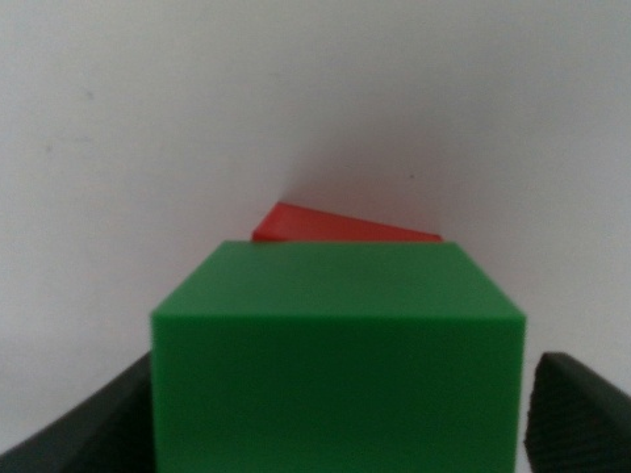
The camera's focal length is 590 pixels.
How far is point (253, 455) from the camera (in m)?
0.090
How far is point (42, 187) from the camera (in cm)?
17.1
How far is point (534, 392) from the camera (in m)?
0.115
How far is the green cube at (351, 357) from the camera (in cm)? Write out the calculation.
Real span ≈ 6.0 cm
Endpoints: (153, 357), (521, 357)
Apparent span = 521 - 153 = 368 px
Depth = focal length · real span / apparent span = 590 · 6.0 / 368 = 9.6 cm
